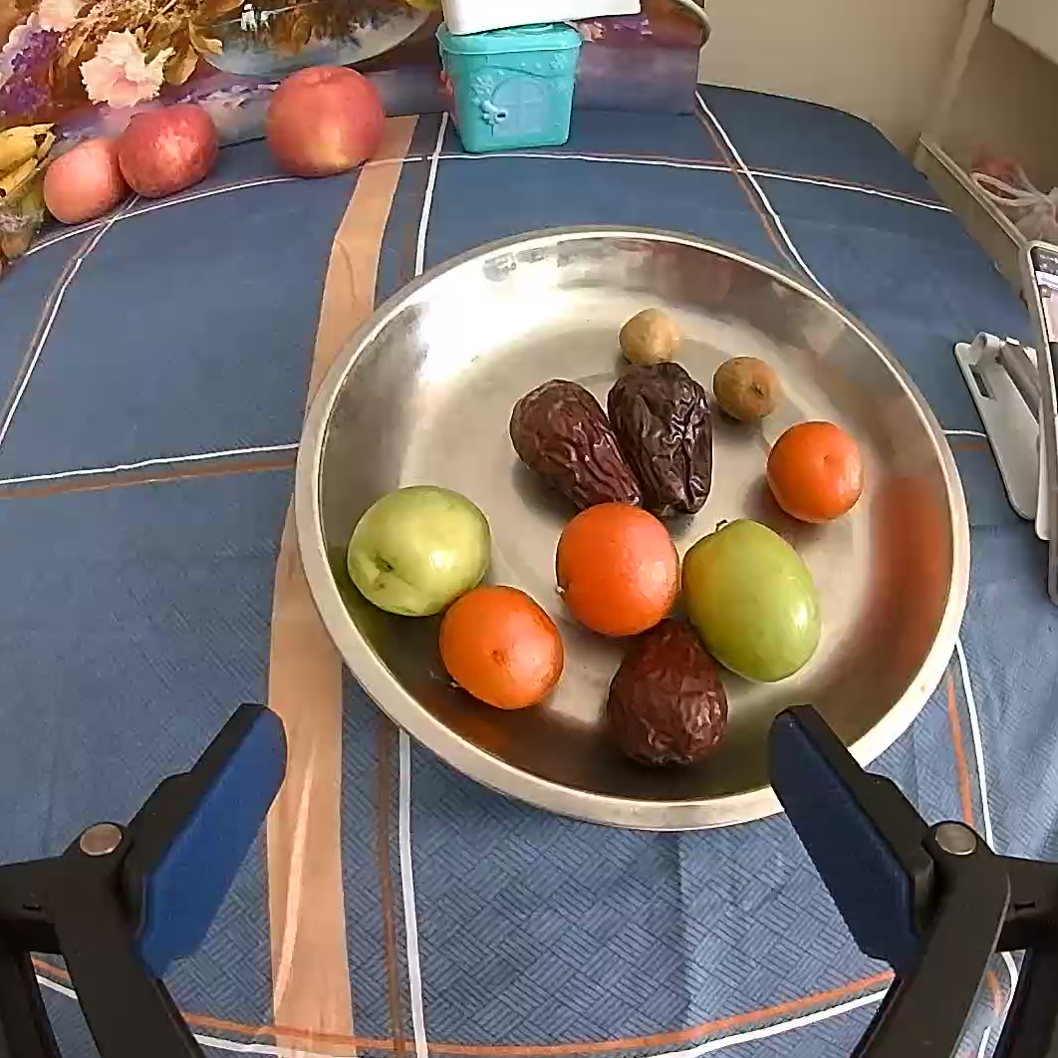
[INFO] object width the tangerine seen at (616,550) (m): 0.035
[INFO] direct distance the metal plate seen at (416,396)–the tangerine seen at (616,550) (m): 0.105
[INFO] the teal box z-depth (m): 0.281
